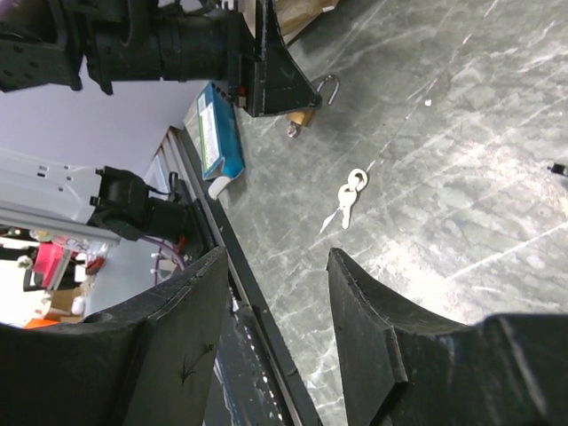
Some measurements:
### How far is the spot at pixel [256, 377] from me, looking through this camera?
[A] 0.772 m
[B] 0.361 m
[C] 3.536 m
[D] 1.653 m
B

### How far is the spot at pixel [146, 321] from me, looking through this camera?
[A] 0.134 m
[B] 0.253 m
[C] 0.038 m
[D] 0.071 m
D

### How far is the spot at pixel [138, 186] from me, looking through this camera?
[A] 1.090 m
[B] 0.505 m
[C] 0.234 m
B

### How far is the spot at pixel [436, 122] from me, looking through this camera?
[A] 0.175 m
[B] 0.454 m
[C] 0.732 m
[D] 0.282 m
D

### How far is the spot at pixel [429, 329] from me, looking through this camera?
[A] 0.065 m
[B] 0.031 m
A

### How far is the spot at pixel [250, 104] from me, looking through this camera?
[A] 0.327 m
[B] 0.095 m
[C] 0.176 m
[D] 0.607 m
A

